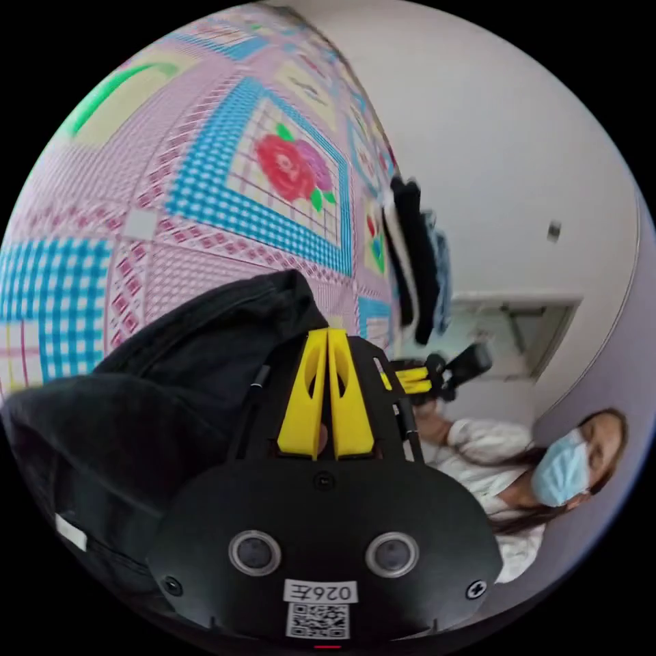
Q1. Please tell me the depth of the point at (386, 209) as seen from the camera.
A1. 45 centimetres, roughly.

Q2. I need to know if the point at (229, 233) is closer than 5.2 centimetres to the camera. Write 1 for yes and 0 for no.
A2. 0

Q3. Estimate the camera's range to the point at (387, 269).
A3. About 48 centimetres from the camera.

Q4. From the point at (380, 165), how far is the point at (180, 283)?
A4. Looks like 81 centimetres.

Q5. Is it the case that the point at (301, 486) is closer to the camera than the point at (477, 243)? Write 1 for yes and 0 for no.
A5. 1

